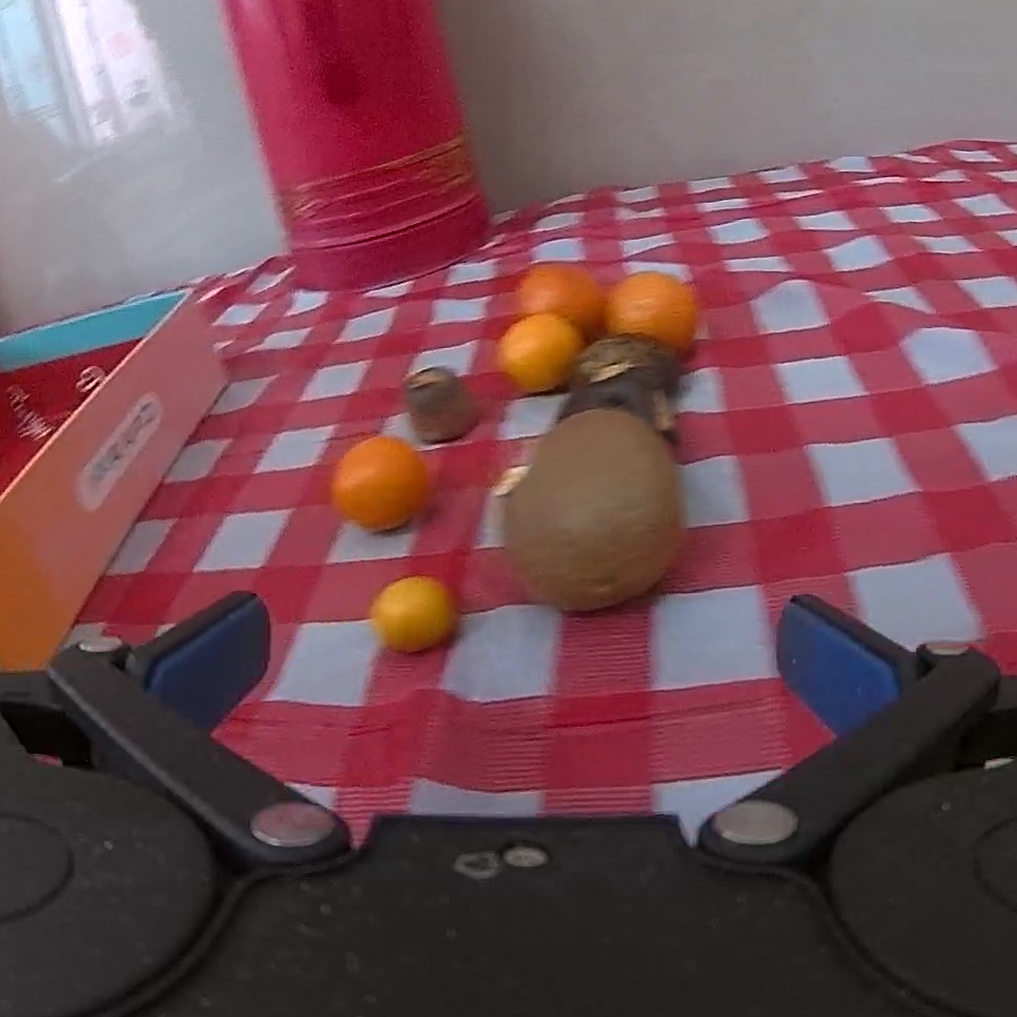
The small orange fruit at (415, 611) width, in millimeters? About 25 mm, judging by the image.
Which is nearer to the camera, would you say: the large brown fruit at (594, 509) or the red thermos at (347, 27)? The large brown fruit, by the look of it.
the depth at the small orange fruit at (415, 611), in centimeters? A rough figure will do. Somewhere near 21 cm.
